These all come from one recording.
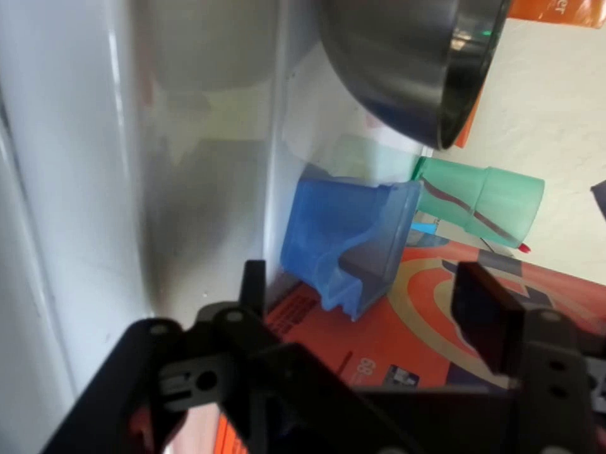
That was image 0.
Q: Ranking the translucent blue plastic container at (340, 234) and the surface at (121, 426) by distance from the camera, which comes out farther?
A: translucent blue plastic container at (340, 234)
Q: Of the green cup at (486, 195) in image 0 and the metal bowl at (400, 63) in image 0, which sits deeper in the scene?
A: green cup
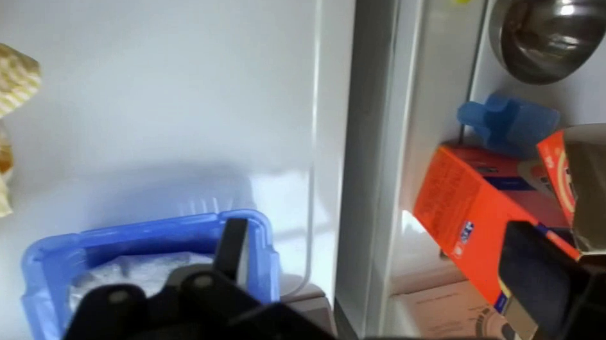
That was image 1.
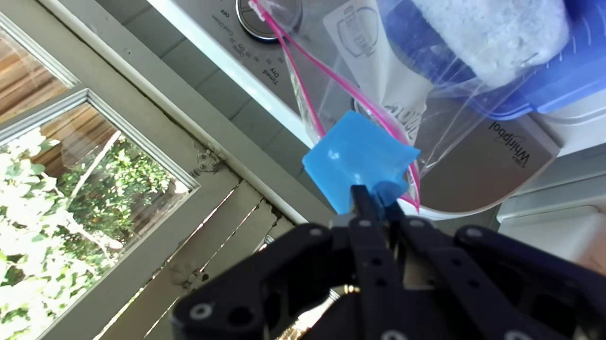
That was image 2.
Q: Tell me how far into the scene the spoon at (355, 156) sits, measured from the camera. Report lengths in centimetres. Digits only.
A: 17
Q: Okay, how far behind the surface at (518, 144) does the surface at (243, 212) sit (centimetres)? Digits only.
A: 22
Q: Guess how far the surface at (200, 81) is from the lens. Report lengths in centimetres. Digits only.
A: 65
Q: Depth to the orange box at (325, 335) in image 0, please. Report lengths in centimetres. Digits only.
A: 21
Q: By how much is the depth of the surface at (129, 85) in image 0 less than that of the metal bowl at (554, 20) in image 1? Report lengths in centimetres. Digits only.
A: 38
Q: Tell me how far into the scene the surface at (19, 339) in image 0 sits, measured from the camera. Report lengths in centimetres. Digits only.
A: 13
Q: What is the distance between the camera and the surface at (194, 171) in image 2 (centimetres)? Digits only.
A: 60
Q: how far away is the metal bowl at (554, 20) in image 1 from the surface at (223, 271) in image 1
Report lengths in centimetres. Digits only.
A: 48
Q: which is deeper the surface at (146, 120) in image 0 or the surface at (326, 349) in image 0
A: surface at (326, 349) in image 0
